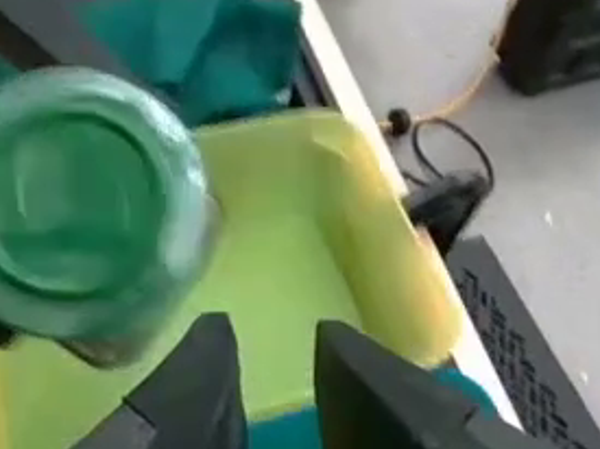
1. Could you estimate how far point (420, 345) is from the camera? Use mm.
276 millimetres
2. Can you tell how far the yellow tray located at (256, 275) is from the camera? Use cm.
34.8 centimetres
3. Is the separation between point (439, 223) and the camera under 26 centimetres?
nope
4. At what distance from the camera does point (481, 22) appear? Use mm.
1930 millimetres
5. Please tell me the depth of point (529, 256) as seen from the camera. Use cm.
151.0 centimetres
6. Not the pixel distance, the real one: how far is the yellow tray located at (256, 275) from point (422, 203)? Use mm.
90 millimetres
